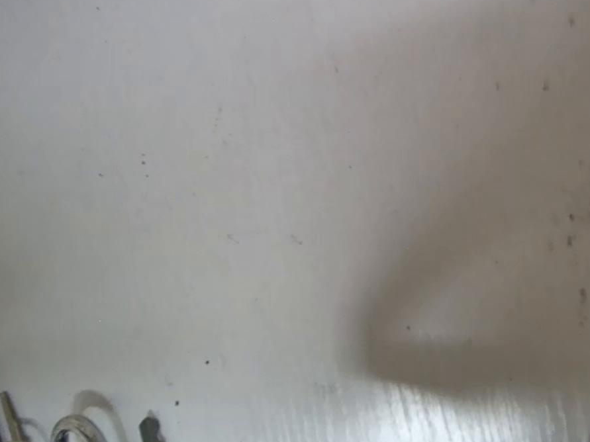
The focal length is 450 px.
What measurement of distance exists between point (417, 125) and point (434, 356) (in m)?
0.052

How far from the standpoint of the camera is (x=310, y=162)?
0.380 ft

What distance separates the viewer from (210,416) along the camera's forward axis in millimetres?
152

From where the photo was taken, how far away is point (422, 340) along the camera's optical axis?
0.105 m

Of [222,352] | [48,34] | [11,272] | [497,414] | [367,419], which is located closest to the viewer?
[497,414]

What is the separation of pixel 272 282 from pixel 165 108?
2.16 inches

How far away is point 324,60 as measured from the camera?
0.109 meters

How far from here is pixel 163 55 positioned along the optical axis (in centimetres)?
13.9

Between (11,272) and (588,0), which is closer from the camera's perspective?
(588,0)

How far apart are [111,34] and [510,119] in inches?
4.62

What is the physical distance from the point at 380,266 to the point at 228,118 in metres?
0.055

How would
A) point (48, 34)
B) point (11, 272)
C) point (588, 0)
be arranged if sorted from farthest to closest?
point (11, 272) > point (48, 34) > point (588, 0)

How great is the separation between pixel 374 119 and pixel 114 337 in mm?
117

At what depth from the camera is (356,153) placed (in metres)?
0.108

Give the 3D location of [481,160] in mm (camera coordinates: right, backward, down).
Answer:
(40, -90, -12)

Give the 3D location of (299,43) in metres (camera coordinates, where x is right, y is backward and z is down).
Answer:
(0.002, -0.112, -0.040)

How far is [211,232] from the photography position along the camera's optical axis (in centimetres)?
13.9

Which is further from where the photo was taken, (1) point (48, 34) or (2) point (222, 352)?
(1) point (48, 34)

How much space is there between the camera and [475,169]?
91 mm

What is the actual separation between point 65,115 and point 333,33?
0.098 metres

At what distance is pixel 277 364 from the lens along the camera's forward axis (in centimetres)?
13.3

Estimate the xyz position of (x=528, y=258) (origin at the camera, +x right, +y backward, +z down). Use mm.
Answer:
(50, -87, 8)

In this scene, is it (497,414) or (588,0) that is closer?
(588,0)
